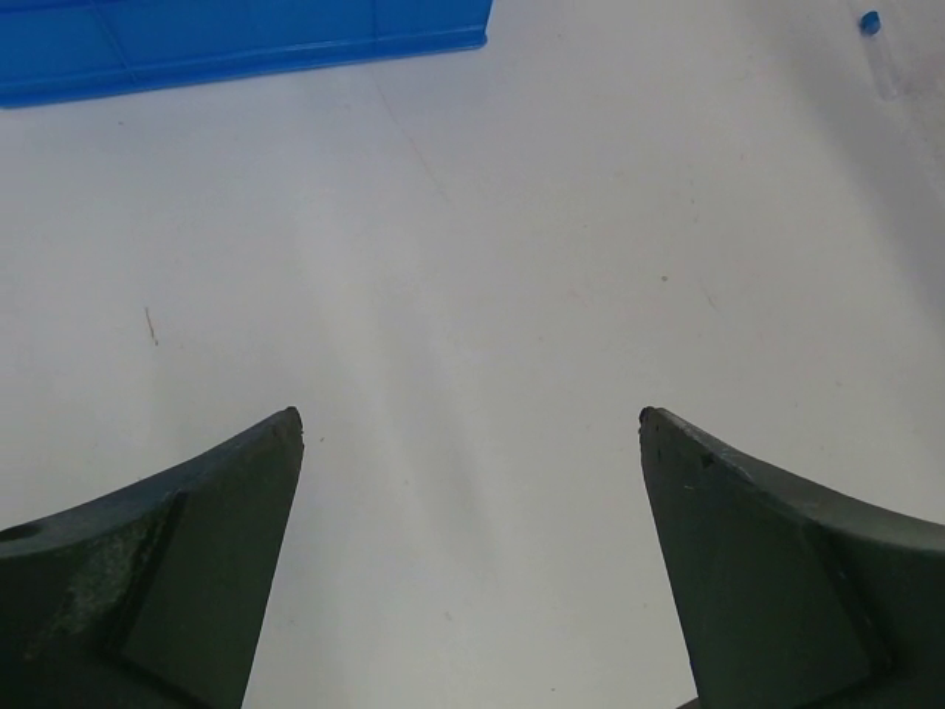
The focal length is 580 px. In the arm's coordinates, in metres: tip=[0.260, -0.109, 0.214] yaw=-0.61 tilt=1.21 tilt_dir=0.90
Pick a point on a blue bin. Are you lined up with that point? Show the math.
Blue bin: at (67, 50)
Spot straight below the gripper: (426, 500)
Gap right in the image ≈ -0.225 m
Gap up in the image ≈ 0.257 m
Image right, in the arm's axes = (cos(yaw), sin(yaw)) = (cos(-0.61), sin(-0.61)) = (0.820, -0.573)
Image up, in the arm's axes = (-sin(yaw), cos(yaw)) = (0.573, 0.820)
Move = gap right × image right + gap up × image up = -0.225 × (0.820, -0.573) + 0.257 × (0.573, 0.820) = (-0.037, 0.340) m
Target = tip + move = (0.260, -0.109) + (-0.037, 0.340) = (0.223, 0.231) m
Distance to move = √((-0.037)² + 0.340²) = 0.342 m
Lined up (within 0.02 m)? 0.342 ≥ 0.02, so no
